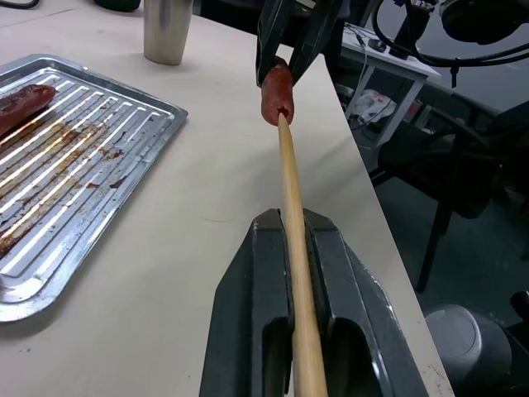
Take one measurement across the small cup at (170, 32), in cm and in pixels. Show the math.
Physical size ~ 5.3 cm
Edge pixels: (144, 32), (188, 32)
Apparent size = 188 - 144 = 44 px
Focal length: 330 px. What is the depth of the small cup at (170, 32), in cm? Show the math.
Depth = focal length * physical size / apparent size = 330 * 5.3 / 44 = 39.8 cm
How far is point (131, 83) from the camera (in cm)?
33.9
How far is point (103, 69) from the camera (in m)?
0.344
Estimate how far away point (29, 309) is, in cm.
13.9
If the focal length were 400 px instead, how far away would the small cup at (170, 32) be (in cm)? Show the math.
Depth = focal length * physical size / apparent size = 400 * 5.3 / 44 = 48.2 cm
